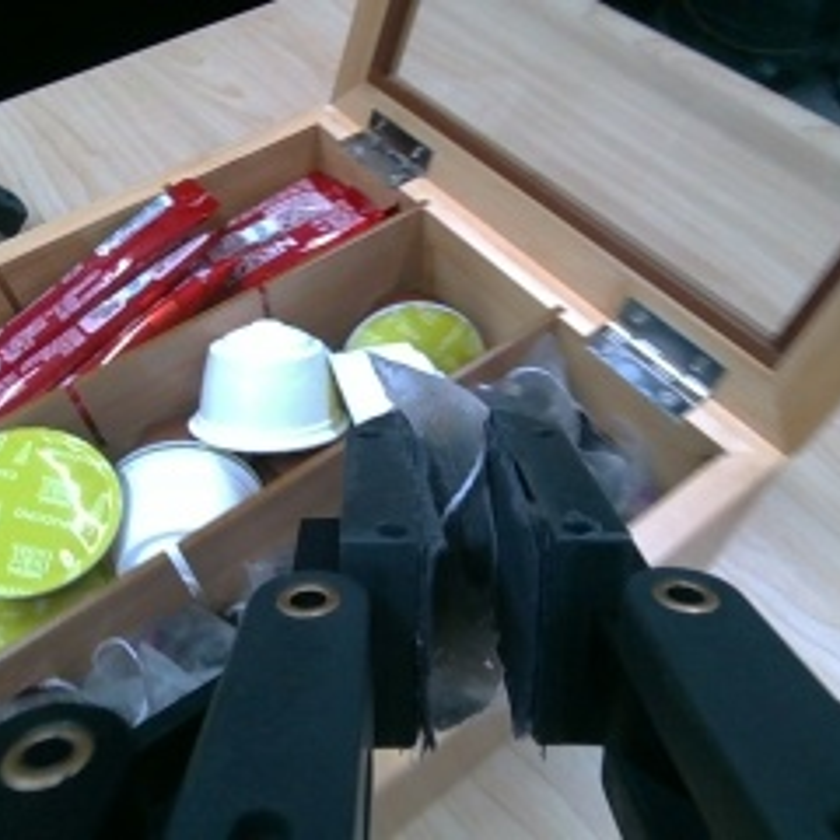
Question: To get to the lid at (701,201), must the cup at (267,393) move right or left in the picture?
Answer: Right.

Question: For a robot that picked up the cup at (267,393), which way would it carry it to reach the wooden tea box at (649,222), left or right in the frame?
Answer: Right.

Question: Robot gripper fingers open to 19mm: is the cup at (267,393) narrow enough to fit between them? Reply YES or NO.
Answer: NO.

Question: quick one: in the image, would the cup at (267,393) go down or up to get to the wooden tea box at (649,222)?
Answer: Up.

Question: As seen in the frame, should the lid at (701,201) be carried up or down to reach the cup at (267,393)?
Answer: Down.

